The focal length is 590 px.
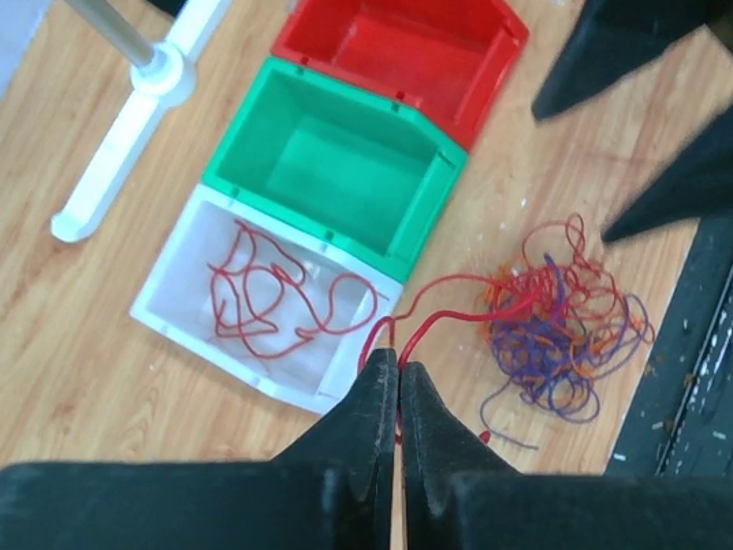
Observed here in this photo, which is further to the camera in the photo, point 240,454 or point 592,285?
point 240,454

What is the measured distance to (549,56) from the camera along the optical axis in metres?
0.52

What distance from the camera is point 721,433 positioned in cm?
42.3

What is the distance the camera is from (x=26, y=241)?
616 millimetres

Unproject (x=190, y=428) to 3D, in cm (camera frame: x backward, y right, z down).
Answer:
(-53.0, -15.6, 13.7)

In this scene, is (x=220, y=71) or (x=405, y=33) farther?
(x=220, y=71)

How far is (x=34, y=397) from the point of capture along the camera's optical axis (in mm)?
576

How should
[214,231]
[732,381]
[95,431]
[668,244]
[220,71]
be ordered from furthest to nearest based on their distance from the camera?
1. [220,71]
2. [95,431]
3. [214,231]
4. [668,244]
5. [732,381]

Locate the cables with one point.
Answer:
(557, 329)

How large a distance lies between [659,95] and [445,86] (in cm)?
18.4

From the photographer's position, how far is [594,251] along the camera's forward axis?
18.66 inches

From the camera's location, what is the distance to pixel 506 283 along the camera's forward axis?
19.09 inches

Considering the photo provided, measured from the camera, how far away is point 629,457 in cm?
44.4

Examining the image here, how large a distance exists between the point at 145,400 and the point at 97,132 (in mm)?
281

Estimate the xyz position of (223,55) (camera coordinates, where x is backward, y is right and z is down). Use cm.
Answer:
(-60.4, -14.2, -21.9)

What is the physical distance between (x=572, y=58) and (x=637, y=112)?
30.6 cm

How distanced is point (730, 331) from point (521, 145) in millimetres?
226

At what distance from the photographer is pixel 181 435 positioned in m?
0.53
